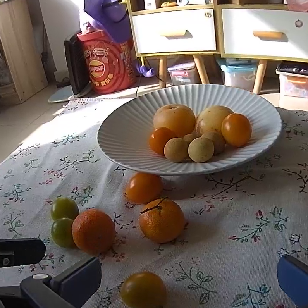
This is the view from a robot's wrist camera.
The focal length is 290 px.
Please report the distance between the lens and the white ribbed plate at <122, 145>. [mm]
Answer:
~312 mm
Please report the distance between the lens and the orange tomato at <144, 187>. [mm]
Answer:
~268 mm
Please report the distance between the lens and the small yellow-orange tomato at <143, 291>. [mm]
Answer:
~185 mm
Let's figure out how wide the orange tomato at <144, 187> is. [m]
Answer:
~0.035 m
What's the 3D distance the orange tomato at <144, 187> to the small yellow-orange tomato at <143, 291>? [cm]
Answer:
~11.0 cm
